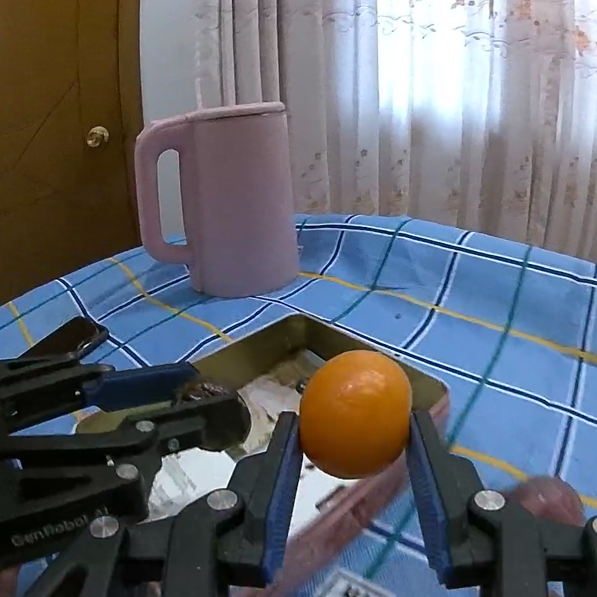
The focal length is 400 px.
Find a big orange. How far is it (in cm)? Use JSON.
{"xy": [355, 405], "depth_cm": 10.7}
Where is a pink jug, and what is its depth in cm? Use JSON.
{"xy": [236, 179], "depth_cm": 39.2}
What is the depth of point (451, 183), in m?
1.229
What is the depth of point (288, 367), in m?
0.327
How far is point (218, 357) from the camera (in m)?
0.276
